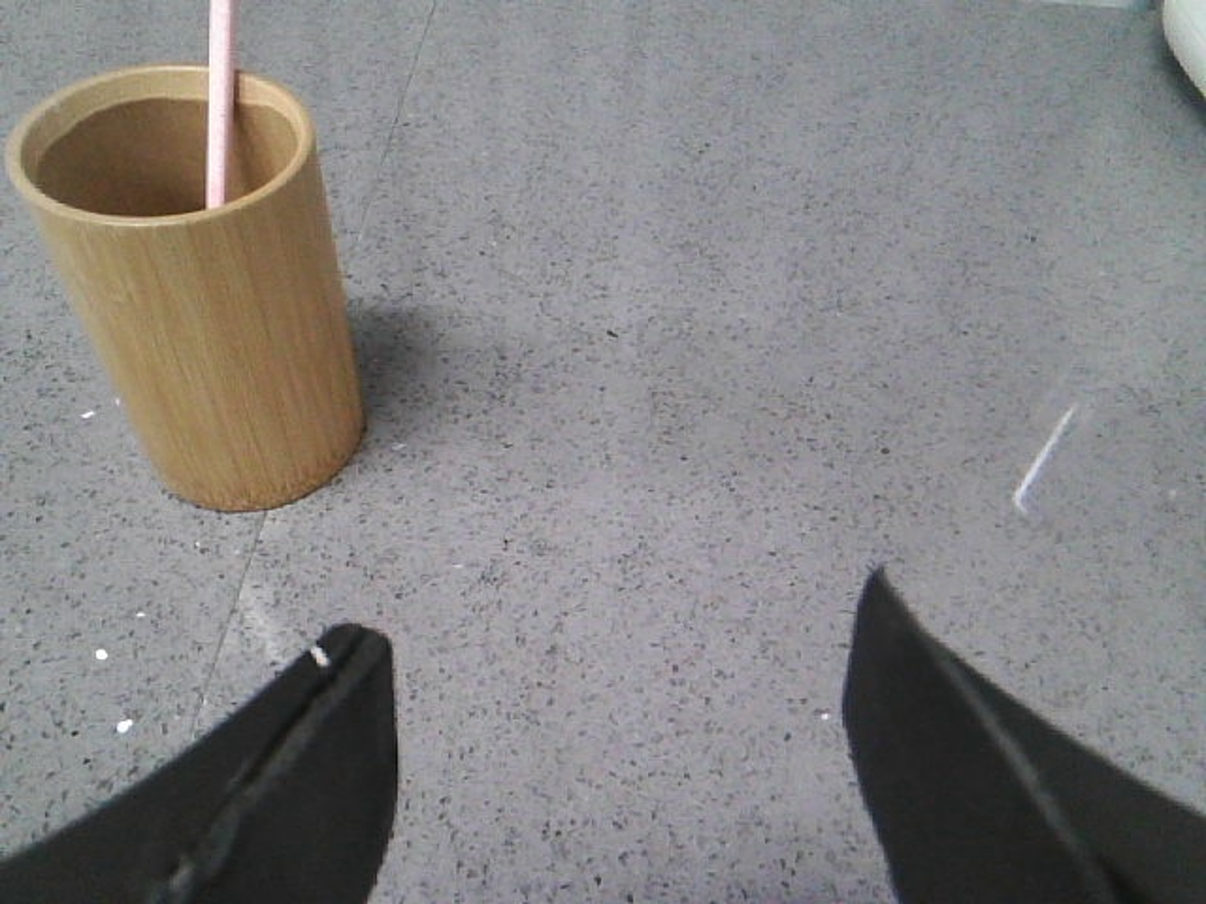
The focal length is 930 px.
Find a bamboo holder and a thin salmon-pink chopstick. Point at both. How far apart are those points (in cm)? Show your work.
Bamboo holder: at (198, 281), depth: about 25.8 cm
Thin salmon-pink chopstick: at (217, 106), depth: about 28.6 cm
Gap in the image plane: about 5.8 cm
Depth gap = 28.6 - 25.8 = 2.8 cm
Straight-line distance = sqrt(gap in the image plane^2 + depth gap^2) = sqrt(5.8^2 + 2.8^2) = 6.4 cm
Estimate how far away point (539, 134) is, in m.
0.511
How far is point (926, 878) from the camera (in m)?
0.092
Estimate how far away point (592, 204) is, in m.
0.474
